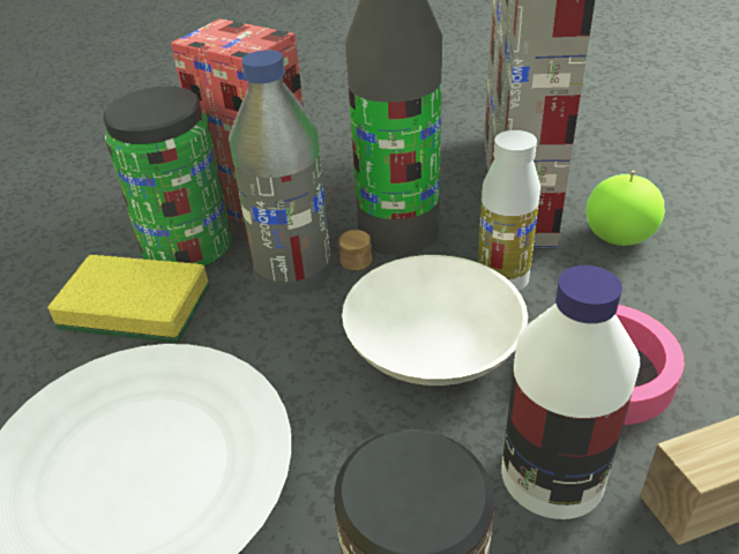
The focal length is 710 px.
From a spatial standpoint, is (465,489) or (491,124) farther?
(491,124)

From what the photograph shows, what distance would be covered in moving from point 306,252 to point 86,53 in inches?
28.02

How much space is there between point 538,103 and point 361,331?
22.3cm

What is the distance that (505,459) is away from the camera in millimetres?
446

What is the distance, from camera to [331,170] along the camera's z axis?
0.766 m

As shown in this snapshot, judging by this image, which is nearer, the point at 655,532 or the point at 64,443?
the point at 655,532

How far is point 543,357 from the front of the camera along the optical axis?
373mm

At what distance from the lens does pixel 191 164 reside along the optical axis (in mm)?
576

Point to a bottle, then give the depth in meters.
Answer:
[280, 181], 0.536 meters

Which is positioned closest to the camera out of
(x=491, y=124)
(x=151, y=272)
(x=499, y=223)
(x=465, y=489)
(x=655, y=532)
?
(x=465, y=489)

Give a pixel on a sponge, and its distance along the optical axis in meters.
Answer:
(131, 298), 0.573 meters

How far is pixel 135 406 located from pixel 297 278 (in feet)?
0.556

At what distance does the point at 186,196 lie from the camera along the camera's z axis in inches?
23.13

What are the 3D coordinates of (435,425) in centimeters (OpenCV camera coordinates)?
(4.6, 10.3, 49.4)

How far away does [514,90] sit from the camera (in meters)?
0.547

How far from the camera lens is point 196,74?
60.8 cm

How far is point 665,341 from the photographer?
51.4 cm

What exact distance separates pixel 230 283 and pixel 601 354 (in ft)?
1.171

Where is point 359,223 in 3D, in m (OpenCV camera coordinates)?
(-0.009, -0.050, 0.651)

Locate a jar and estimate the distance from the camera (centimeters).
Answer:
(169, 174), 56.9 centimeters

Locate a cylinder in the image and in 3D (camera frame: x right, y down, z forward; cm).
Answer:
(355,249), at (-1.3, -2.4, 61.4)
